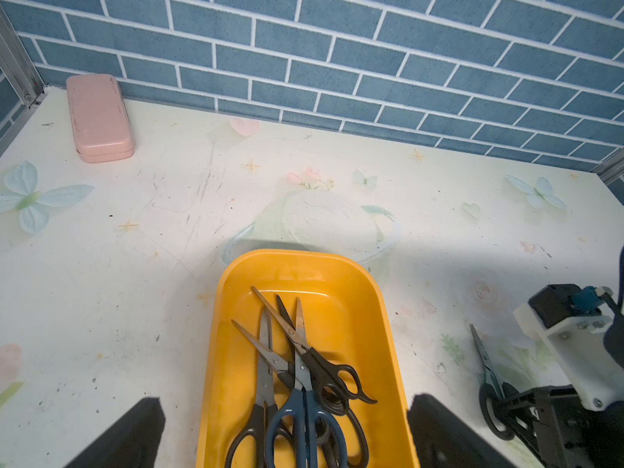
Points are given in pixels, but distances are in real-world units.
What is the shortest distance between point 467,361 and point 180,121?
531 millimetres

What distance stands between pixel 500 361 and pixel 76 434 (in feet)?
1.501

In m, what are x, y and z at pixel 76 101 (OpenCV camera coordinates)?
(-0.347, -0.182, 0.360)

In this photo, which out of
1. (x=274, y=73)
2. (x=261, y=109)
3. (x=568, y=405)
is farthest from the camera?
(x=261, y=109)

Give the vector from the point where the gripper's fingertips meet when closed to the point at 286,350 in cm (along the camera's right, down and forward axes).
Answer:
(-1.9, 6.2, 18.3)

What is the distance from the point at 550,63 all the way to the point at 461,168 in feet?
0.607

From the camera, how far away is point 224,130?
444 millimetres

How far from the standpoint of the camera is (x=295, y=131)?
48.9cm

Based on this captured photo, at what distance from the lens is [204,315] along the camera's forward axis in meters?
0.275

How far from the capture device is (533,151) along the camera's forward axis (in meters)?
0.631

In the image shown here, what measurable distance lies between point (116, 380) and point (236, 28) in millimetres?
465

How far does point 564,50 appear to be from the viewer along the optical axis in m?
0.476

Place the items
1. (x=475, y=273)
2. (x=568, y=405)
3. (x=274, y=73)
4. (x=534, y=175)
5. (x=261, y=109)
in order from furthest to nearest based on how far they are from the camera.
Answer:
(x=534, y=175), (x=261, y=109), (x=274, y=73), (x=475, y=273), (x=568, y=405)

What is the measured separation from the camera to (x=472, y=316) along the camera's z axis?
36.6 cm

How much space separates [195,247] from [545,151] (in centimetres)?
74.2

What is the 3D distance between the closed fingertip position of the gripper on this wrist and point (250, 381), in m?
0.187

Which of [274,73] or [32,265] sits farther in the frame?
[274,73]

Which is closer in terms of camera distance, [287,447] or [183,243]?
[287,447]

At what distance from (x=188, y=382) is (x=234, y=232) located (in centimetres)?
17.2

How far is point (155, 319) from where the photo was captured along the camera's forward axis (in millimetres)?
259

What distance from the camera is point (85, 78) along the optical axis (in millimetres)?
390

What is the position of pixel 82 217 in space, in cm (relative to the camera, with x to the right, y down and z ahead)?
(-28.5, -1.9, 29.8)

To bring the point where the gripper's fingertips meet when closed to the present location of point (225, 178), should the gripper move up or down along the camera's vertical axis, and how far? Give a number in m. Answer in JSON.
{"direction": "up", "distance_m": 0.134}

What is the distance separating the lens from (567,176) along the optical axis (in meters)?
0.630

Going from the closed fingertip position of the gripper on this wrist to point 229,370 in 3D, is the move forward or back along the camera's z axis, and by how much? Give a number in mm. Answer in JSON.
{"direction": "forward", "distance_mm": 159}

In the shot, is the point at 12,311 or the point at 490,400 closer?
the point at 12,311

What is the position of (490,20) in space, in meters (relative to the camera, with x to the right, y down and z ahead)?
(0.259, -0.294, 0.433)
